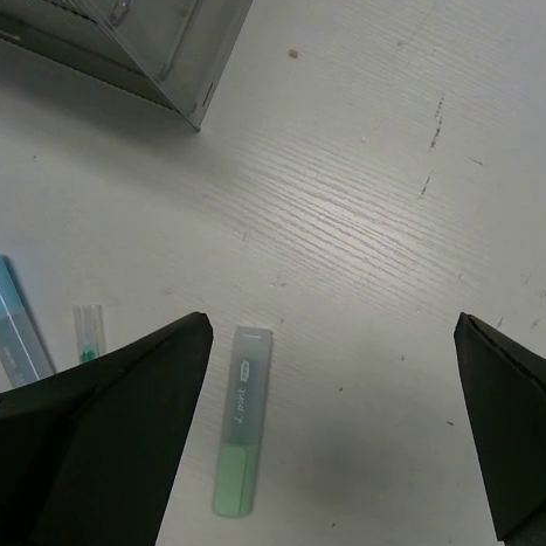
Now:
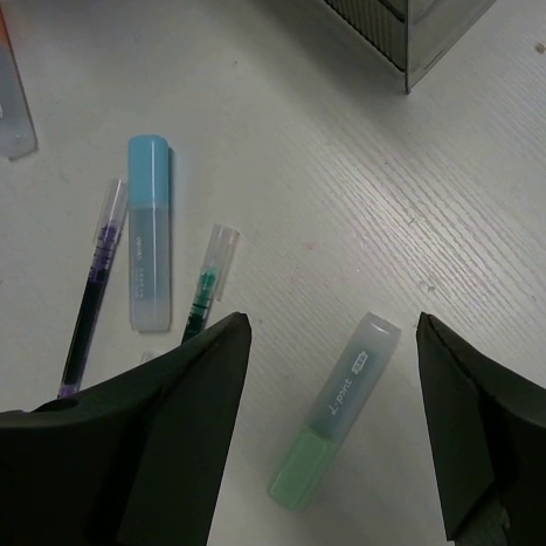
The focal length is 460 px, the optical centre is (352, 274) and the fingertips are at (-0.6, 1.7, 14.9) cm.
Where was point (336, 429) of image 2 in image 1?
[249, 435]
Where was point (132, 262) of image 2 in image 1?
[9, 371]
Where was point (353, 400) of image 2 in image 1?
[252, 405]
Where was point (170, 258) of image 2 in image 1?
[45, 353]
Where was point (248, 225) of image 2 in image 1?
[106, 295]
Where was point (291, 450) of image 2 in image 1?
[218, 468]
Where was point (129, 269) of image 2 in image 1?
[8, 379]
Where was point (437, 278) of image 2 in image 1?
[285, 275]
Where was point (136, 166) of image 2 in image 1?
out of view
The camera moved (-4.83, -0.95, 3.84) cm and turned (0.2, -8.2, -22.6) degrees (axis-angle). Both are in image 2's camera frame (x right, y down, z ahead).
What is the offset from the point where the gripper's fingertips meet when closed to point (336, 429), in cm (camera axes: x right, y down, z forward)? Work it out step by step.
In image 1: (249, 435)
Lens distortion: small
With the camera's turn undone = (249, 435) rotated by (-0.2, 8.2, 22.6) degrees = (263, 394)
Disparity in x = 263 - 336 = -73 px
Pixels from centre = 263 - 352 = -89 px
Depth = (focal length · move right - pixels from centre · move ahead) / disparity = (460 · (-4.83) - (-89) · 3.84) / (-73) = (-2221.8 - (-341.76)) / (-73) = -1880.04 / (-73) = 25.8 cm
Right of the camera = (x - centre x) · depth / focal length = (336 - 352) · 25.8 / 460 = -0.9 cm
Down from the camera = (y - centre y) · depth / focal length = (429 - 274) · 25.8 / 460 = 8.7 cm
From the fingertips = (right, down, depth) - fingertips = (-0.9, 8.7, 25.8) - (-0.6, 1.7, 14.9) = (-0.3, 7.0, 10.9) cm
Between the fingers? no
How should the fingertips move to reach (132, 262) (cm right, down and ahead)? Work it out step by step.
In image 1: (9, 371)
Lens distortion: too large to triangulate
Depth by eye ≈ 27.3 cm
Right of the camera = (x - centre x) · depth / focal length = (132 - 352) · 27.3 / 460 = -13.1 cm
Down from the camera = (y - centre y) · depth / focal length = (262 - 274) · 27.3 / 460 = -0.7 cm
From the fingertips = (right, down, depth) - fingertips = (-13.1, -0.7, 27.3) - (-0.6, 1.7, 14.9) = (-12.5, -2.4, 12.4) cm
Between the fingers? no
